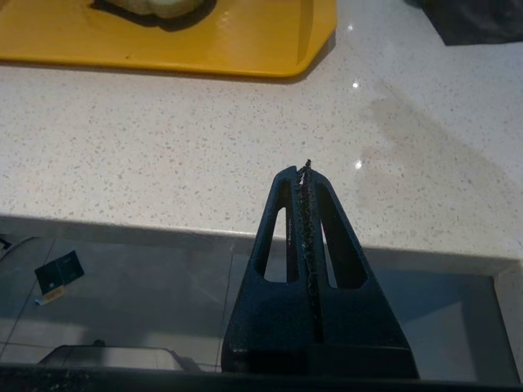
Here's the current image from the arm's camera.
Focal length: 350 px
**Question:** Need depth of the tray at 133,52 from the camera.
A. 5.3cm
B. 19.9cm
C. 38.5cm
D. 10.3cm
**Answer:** C

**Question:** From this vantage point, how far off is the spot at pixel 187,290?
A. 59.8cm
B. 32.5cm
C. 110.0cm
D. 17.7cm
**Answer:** C

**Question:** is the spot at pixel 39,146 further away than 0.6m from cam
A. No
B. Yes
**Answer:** A

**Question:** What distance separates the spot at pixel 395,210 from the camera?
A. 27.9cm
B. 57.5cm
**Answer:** A

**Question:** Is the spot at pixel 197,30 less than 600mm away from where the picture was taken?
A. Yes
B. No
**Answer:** A

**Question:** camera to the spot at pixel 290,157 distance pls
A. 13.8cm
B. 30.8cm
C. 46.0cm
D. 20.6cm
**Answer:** B

